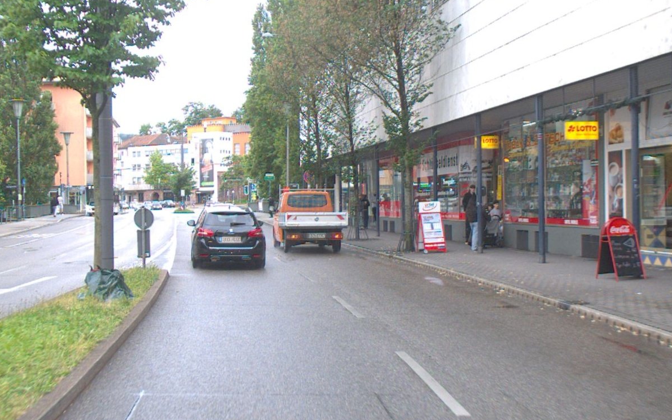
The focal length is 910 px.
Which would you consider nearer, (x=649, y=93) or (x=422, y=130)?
(x=649, y=93)

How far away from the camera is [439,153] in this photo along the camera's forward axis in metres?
35.2

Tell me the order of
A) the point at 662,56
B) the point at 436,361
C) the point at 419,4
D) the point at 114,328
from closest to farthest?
the point at 436,361, the point at 114,328, the point at 662,56, the point at 419,4

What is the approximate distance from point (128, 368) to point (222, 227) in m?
12.5

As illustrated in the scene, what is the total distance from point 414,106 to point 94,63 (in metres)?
20.6

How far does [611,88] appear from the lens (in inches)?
822

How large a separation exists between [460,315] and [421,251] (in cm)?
1429

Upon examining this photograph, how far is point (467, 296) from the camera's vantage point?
15.9m

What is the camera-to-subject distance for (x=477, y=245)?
27013 mm

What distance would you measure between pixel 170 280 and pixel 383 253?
416 inches

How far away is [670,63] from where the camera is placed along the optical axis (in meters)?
17.0

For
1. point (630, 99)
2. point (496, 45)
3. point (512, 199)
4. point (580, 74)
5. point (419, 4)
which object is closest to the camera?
point (580, 74)

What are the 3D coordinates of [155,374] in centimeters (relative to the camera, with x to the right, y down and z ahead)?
(-165, 143, 827)

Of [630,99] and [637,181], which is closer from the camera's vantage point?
[637,181]

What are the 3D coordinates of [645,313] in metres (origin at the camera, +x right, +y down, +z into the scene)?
(4.14, 1.32, 12.42)

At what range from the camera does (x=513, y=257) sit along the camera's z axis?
2321cm

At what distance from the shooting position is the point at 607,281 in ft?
54.4

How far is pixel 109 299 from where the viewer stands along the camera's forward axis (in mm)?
12822

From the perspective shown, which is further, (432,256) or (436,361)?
(432,256)

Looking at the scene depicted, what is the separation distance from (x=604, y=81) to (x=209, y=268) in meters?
9.50

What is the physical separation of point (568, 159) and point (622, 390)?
54.3 ft

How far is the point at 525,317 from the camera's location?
1293cm

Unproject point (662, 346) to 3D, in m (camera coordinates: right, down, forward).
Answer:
(3.66, 1.47, 10.42)
